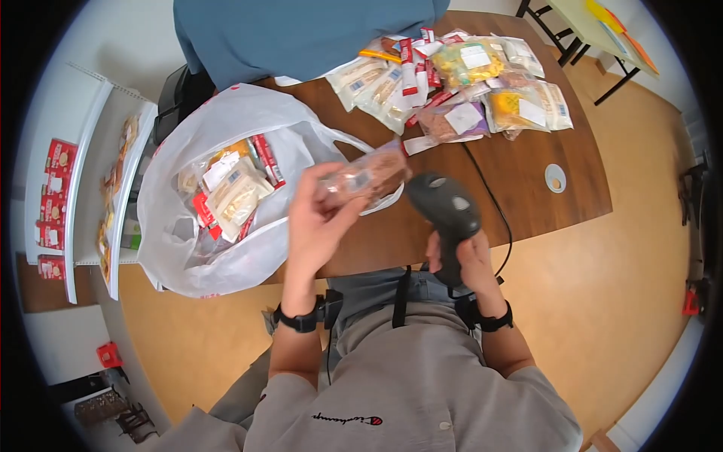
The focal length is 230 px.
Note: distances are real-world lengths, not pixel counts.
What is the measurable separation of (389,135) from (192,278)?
46.0cm

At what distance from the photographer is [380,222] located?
14.82 inches

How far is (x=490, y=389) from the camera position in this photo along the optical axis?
20.4 cm

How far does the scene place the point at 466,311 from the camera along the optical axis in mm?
365

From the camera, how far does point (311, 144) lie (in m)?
0.398

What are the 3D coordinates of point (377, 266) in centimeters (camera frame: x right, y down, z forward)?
(2.0, 6.8, 36.9)

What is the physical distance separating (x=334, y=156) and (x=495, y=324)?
1.314 ft

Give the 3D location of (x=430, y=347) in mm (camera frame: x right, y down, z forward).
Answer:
(102, 194, 316)

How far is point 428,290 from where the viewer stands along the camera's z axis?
1.523ft

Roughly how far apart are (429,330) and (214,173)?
1.603 feet

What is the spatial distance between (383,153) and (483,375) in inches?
12.97

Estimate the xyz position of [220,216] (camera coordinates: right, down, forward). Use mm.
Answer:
(-256, -13, 350)

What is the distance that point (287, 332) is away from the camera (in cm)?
34.0

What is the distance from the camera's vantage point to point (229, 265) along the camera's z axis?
15.15 inches

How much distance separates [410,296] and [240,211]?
381mm

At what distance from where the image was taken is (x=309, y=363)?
349 mm

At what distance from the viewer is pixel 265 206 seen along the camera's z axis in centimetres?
39.9
